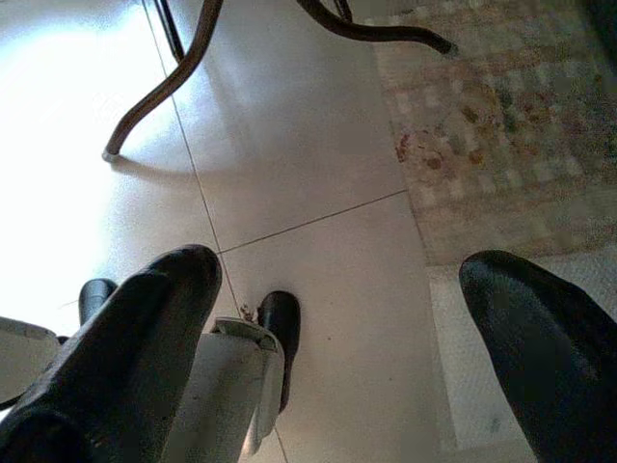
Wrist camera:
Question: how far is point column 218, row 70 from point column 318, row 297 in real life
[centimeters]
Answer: 42.6

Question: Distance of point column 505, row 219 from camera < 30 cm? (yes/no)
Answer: no

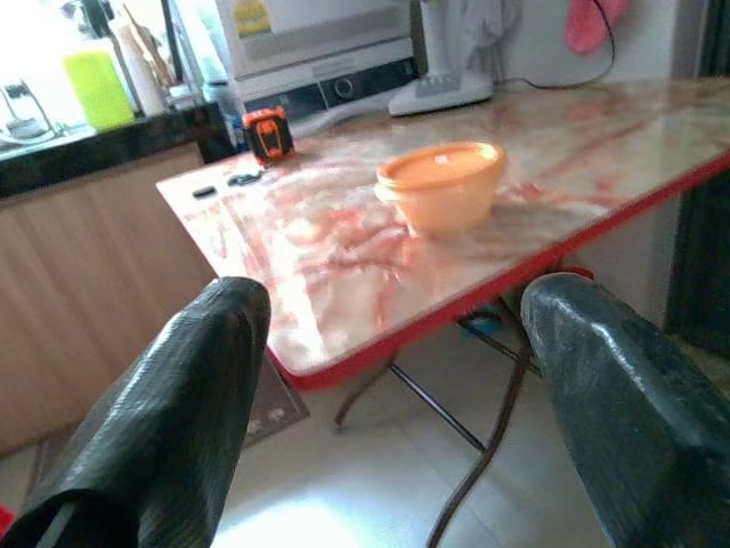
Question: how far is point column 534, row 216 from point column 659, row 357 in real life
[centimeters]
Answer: 39.2

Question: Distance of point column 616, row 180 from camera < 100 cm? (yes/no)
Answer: yes

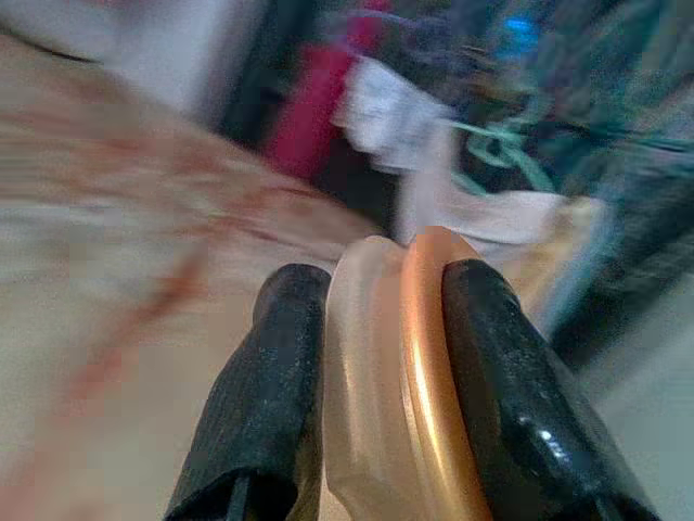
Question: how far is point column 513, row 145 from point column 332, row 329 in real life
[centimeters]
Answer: 61.6

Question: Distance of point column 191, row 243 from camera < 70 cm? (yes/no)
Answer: yes

